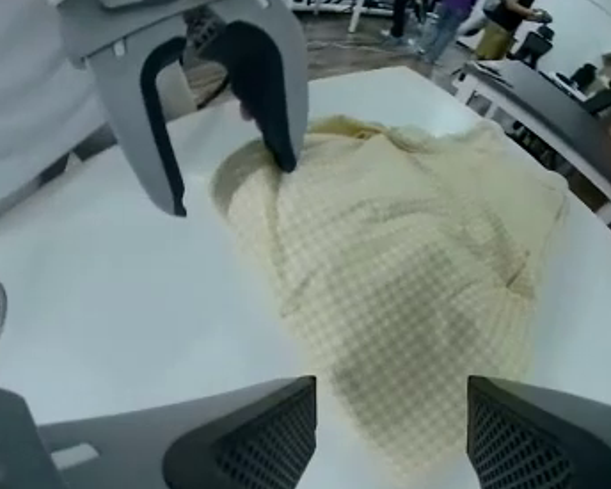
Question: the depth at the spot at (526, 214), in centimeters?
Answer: 26.1 cm

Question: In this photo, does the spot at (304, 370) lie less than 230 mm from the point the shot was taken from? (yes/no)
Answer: yes

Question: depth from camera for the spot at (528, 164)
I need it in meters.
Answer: 0.344 m

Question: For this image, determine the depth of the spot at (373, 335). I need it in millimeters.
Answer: 129 mm

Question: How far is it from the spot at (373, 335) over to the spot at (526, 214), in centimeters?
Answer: 28.8 cm

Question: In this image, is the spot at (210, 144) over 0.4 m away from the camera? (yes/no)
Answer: no

